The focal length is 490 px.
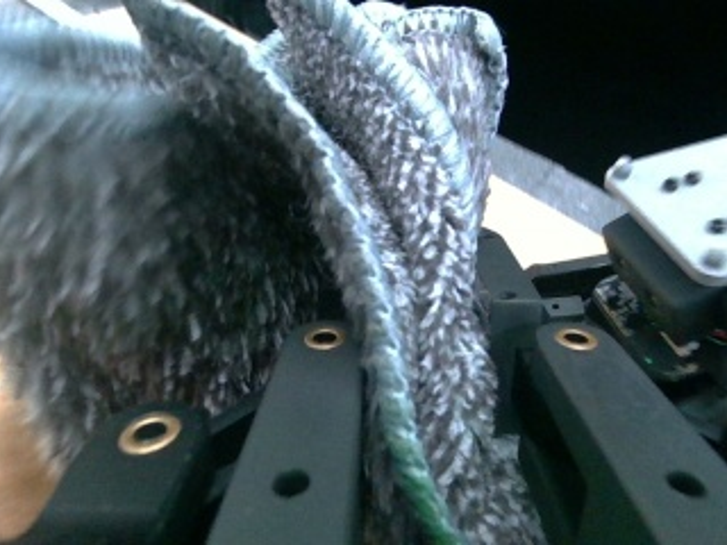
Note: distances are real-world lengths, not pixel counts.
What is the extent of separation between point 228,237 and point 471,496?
0.068 m

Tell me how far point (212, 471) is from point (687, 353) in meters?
0.154

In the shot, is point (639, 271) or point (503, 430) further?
point (639, 271)

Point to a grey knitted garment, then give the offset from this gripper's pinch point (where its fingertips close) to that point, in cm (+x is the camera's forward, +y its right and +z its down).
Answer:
[364,228], offset (-3.0, -1.1, -0.2)

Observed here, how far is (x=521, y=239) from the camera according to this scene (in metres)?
0.356

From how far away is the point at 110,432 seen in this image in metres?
0.062

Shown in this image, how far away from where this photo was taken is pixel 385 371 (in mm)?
71

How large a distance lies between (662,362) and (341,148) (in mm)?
137

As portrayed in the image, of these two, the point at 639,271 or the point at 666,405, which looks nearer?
the point at 666,405

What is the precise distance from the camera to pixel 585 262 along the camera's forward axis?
8.03 inches

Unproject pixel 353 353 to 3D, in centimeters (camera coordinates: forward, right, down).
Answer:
(7.5, -0.1, 1.2)

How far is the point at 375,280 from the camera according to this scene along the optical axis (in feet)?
0.245

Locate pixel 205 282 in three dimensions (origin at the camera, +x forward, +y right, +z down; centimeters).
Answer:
(10.4, -3.2, 0.2)

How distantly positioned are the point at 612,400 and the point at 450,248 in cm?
3.3

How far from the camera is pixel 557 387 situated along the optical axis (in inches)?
2.57

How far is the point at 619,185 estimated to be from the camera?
0.498 ft

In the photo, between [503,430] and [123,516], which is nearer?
[123,516]

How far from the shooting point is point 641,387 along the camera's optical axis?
0.063 metres
